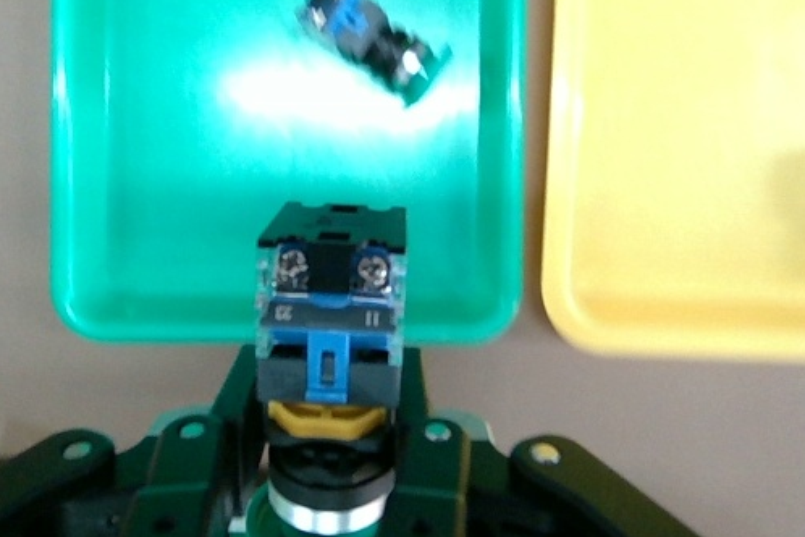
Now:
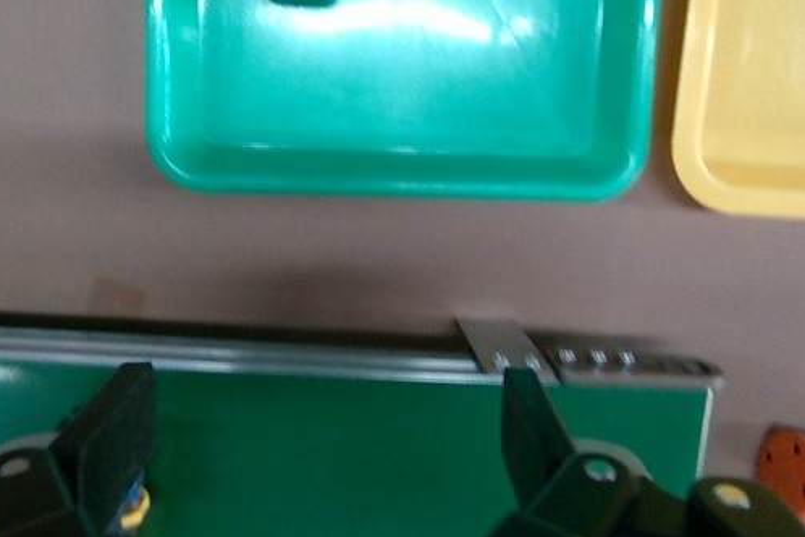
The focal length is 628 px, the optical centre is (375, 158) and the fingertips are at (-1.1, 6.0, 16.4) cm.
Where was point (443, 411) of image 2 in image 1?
out of view
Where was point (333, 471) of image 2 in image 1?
out of view
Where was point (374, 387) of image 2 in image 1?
out of view
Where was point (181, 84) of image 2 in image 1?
[85, 242]
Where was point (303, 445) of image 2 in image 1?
out of view
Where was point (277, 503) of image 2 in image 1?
out of view
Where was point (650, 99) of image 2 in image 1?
[521, 242]
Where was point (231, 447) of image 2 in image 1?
out of view
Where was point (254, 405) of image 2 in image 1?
out of view
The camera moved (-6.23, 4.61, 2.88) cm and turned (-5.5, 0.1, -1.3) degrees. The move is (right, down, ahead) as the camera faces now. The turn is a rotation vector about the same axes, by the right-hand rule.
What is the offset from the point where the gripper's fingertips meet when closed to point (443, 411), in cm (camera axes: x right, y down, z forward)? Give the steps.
Match in image 1: out of view, so can't triangulate
Depth by eye ≈ 28.2 cm
Right of the camera = (x - centre x) × depth / focal length = (443 - 375) × 28.2 / 628 = 3.1 cm
Down from the camera = (y - centre y) × depth / focal length = (411 - 158) × 28.2 / 628 = 11.4 cm
Offset = (right, down, depth) - fingertips = (3.1, 11.4, 28.2) - (-1.1, 6.0, 16.4) = (4.2, 5.4, 11.8) cm
Would closing now pinch that exact spot? no
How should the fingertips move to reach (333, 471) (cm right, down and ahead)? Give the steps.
Match in image 1: out of view, so can't triangulate
Depth by eye ≈ 28.2 cm
Right of the camera = (x - centre x) × depth / focal length = (333 - 375) × 28.2 / 628 = -1.9 cm
Down from the camera = (y - centre y) × depth / focal length = (471 - 158) × 28.2 / 628 = 14.1 cm
Offset = (right, down, depth) - fingertips = (-1.9, 14.1, 28.2) - (-1.1, 6.0, 16.4) = (-0.8, 8.1, 11.8) cm
Would closing now pinch that exact spot? no
